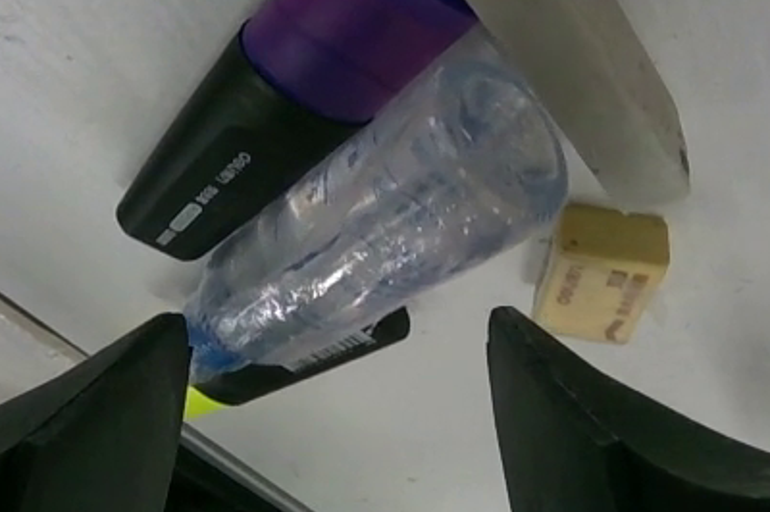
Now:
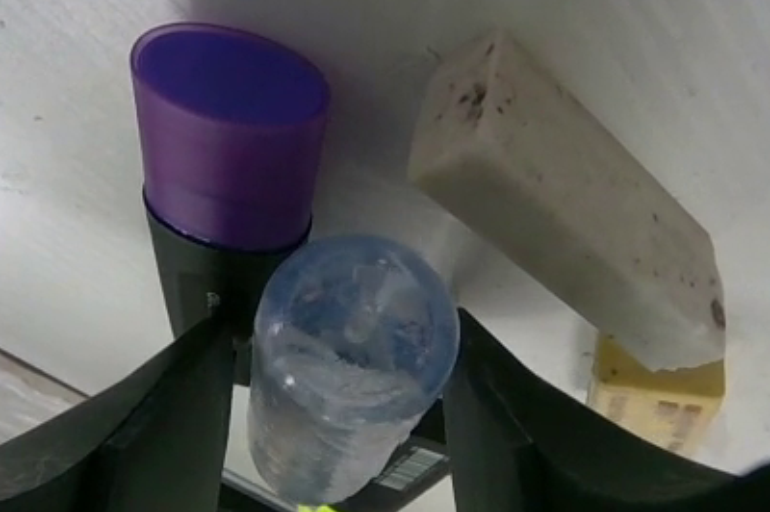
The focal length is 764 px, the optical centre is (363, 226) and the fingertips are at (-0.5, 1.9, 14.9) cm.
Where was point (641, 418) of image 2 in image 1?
[595, 290]
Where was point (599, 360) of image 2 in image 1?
[560, 232]
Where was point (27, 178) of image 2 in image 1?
[19, 20]
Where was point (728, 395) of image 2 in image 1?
[670, 270]
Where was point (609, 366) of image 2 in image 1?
[569, 237]
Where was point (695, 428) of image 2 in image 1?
[639, 300]
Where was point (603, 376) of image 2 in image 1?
[564, 245]
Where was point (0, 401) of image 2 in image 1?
out of view
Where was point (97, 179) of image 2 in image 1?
[96, 27]
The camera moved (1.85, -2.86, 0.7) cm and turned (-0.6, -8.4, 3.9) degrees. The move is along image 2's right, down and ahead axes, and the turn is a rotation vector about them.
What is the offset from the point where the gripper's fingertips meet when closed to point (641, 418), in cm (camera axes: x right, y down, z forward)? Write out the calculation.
In image 1: (595, 290)
Lens distortion: small
Corrected for the turn = (595, 290) rotated by (0.6, 8.4, -3.9) degrees = (728, 265)
Disparity in y = 265 - 418 = -153 px
Pixels from centre = 265 - 226 = 39 px
Depth = (focal length * move down - pixels from centre * move ahead) / disparity = (764 * (-2.86) - 39 * 0.7) / (-153) = (-2185.04 - 27.3) / (-153) = -2212.34 / (-153) = 14.5 cm
Right of the camera = (x - centre x) * depth / focal length = (641 - 363) * 14.5 / 764 = 5.3 cm
Down from the camera = (y - centre y) * depth / focal length = (418 - 226) * 14.5 / 764 = 3.6 cm
From the fingertips = (right, down, depth) - fingertips = (5.3, 3.6, 14.5) - (-0.5, 1.9, 14.9) = (5.8, 1.7, -0.4) cm
Is that point where the fingertips would close? no
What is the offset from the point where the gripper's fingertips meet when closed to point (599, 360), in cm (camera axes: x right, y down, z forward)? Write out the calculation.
In image 1: (560, 232)
Lens distortion: small
Corrected for the turn = (560, 232) rotated by (0.6, 8.4, -3.9) degrees = (685, 206)
Disparity in y = 206 - 360 = -154 px
Pixels from centre = 206 - 226 = -20 px
Depth = (focal length * move down - pixels from centre * move ahead) / disparity = (764 * (-2.86) - (-20) * 0.7) / (-154) = (-2185.04 - (-14)) / (-154) = -2171.04 / (-154) = 14.1 cm
Right of the camera = (x - centre x) * depth / focal length = (599 - 363) * 14.1 / 764 = 4.4 cm
Down from the camera = (y - centre y) * depth / focal length = (360 - 226) * 14.1 / 764 = 2.5 cm
From the fingertips = (right, down, depth) - fingertips = (4.4, 2.5, 14.1) - (-0.5, 1.9, 14.9) = (4.9, 0.6, -0.8) cm
Is that point where the fingertips would close? maybe
